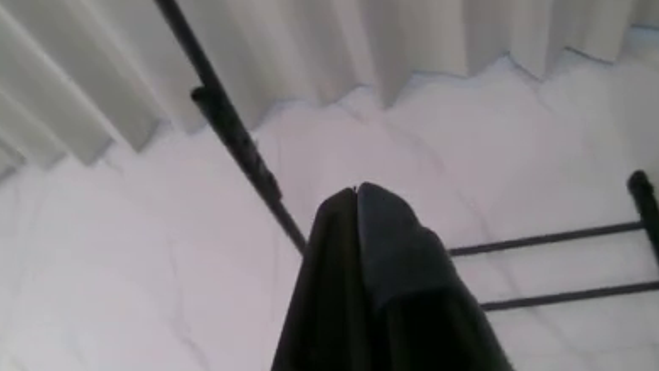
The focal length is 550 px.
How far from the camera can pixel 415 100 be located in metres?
1.55

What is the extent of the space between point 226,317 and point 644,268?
0.95 meters

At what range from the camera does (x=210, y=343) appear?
1296 mm

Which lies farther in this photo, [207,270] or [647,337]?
[207,270]

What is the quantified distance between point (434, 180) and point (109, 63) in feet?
3.07

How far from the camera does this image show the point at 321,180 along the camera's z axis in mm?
1487

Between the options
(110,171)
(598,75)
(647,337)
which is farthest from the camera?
(110,171)

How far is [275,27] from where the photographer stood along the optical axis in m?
1.40

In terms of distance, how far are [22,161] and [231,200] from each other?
0.78 m

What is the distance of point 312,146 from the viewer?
155.6 centimetres

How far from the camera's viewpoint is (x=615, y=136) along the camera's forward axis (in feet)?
4.42

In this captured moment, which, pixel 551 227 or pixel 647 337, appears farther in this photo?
pixel 551 227

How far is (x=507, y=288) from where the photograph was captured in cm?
120.7

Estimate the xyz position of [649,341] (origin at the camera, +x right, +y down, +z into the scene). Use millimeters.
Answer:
(639, 312, 1083)

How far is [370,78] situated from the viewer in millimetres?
1528

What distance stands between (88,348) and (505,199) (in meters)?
1.12

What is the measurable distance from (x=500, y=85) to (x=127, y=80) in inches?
40.85

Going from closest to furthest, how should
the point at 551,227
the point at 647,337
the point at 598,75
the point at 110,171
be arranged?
the point at 647,337 < the point at 551,227 < the point at 598,75 < the point at 110,171

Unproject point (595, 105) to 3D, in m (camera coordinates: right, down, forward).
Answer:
(0.669, -0.198, 1.406)

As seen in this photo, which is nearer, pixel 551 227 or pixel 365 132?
pixel 551 227

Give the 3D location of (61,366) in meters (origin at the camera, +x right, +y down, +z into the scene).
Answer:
(-0.693, 0.470, 1.358)

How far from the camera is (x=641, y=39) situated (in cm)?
147.2

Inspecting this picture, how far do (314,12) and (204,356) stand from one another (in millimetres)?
878
